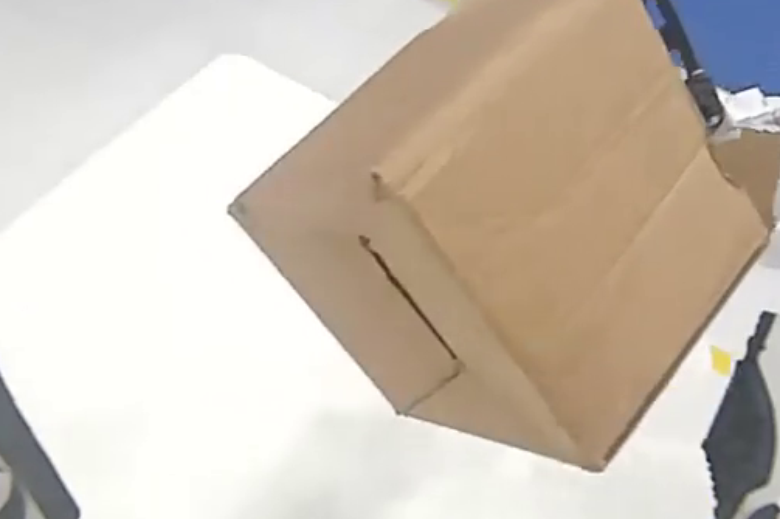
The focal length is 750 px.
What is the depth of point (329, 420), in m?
0.50
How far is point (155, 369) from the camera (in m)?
0.47
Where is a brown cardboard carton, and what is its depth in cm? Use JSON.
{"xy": [518, 228], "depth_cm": 13.6}
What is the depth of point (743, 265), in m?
0.17
